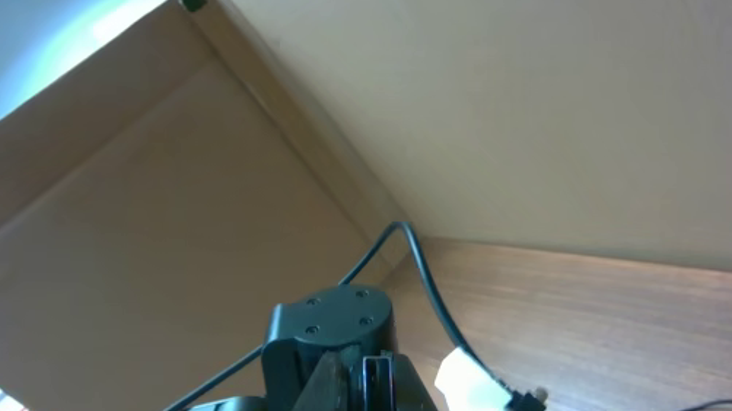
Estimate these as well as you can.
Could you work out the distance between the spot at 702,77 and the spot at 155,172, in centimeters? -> approx. 86.8cm
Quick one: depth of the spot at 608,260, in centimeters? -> approx. 70.4cm
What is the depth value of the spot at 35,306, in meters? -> approx. 0.826m
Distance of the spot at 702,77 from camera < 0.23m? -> no
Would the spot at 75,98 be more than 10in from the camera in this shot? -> yes
